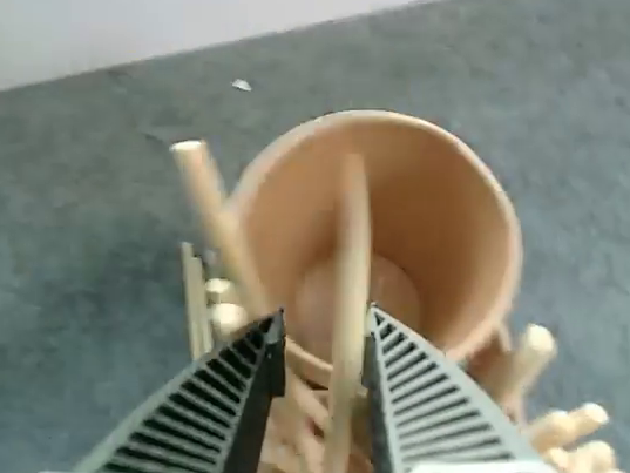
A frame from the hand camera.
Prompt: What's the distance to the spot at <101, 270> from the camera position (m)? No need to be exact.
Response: The spot at <101, 270> sits about 0.34 meters away.

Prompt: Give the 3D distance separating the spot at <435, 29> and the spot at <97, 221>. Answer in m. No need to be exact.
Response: About 0.31 meters apart.

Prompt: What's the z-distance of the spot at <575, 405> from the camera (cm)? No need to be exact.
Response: Looks like 31 centimeters.

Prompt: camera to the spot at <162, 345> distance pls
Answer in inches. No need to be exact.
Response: 12 inches, roughly.

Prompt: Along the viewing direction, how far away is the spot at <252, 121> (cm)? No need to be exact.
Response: I'd estimate 41 centimeters.

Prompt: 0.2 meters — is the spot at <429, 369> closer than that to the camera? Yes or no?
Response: yes

